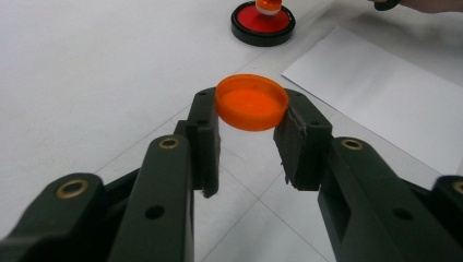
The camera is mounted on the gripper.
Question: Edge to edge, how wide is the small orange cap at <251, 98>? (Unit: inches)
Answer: 1.2 inches.

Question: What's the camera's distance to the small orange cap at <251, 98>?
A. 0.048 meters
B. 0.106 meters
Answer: B. 0.106 meters

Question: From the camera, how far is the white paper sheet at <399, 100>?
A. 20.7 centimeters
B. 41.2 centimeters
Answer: A. 20.7 centimeters

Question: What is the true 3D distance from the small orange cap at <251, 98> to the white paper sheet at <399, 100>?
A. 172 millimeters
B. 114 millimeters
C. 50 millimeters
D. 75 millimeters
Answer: A. 172 millimeters

